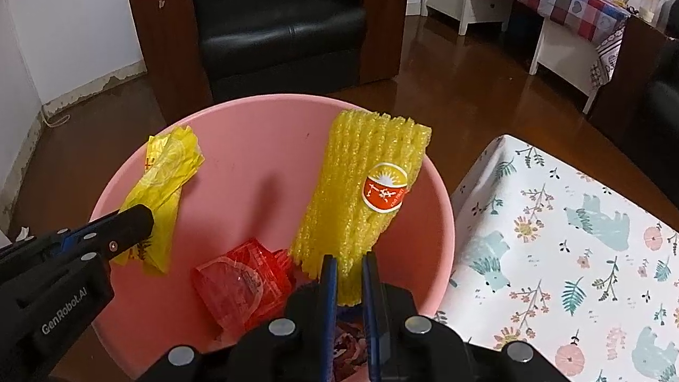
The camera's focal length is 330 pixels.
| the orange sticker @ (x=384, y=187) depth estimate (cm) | 11.5 |
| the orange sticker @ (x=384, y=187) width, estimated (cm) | 1.5 |
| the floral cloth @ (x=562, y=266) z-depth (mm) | 184 |
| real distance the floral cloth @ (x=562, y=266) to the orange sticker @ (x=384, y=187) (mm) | 158 |
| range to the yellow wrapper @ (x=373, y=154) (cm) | 12.2 |
